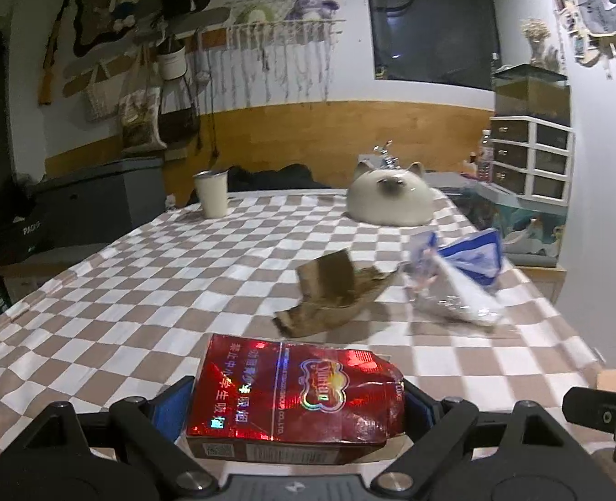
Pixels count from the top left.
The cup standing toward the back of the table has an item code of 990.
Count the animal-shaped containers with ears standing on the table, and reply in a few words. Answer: Just one
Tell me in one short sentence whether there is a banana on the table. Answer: No, there is no banana on the table.
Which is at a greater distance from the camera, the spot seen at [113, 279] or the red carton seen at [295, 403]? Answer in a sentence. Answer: Ranking the spot seen at [113, 279] and the red carton seen at [295, 403] by depth, the farther comes out as the spot seen at [113, 279].
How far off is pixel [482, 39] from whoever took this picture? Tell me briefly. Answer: Along the camera's viewing axis, pixel [482, 39] is 1.344 meters out.
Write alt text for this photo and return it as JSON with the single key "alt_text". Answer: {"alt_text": "A gripper at a shiny red box over a table with a checkered cloth, with crumpled packaging and a cup further back."}
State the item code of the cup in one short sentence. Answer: The cup's item code is 990.
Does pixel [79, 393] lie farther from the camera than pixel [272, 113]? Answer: no
